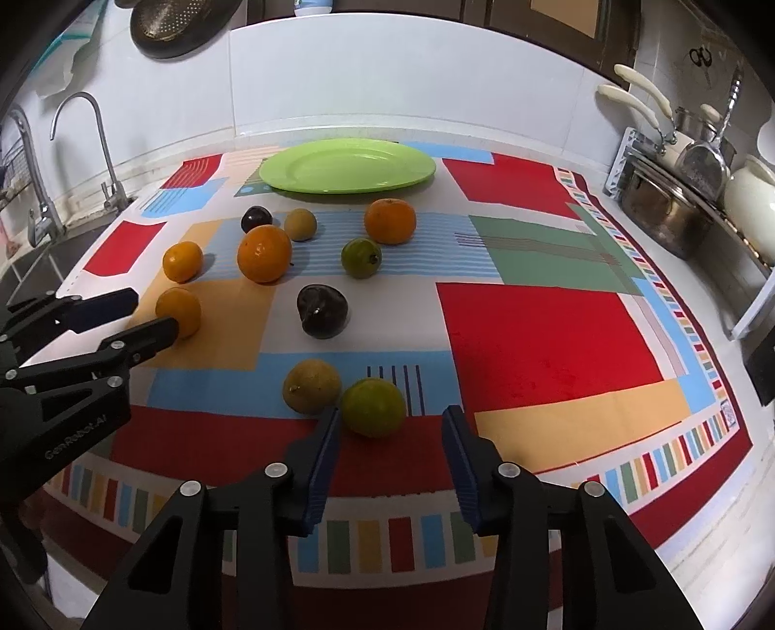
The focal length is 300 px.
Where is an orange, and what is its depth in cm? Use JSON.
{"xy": [265, 250], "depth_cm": 17.7}
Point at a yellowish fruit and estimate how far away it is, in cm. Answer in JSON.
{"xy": [300, 226], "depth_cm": 21.9}
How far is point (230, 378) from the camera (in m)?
0.148
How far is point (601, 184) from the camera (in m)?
0.449
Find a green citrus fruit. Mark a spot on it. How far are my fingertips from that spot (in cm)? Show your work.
Where the fingertips would meet: pixel (394, 415), depth ≈ 12.9 cm
Green citrus fruit: pixel (372, 405), depth ≈ 12.3 cm
Forward = object depth - fingertip depth = 12.3 - 12.9 = -0.6 cm
Right of the fingertips ≈ -0.9 cm
Down from the fingertips ≈ -0.6 cm
Distance = sqrt(forward^2 + right^2 + down^2) = sqrt((-0.6)^2 + (-0.9)^2 + (-0.6)^2) = 1.2 cm
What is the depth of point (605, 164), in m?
0.428
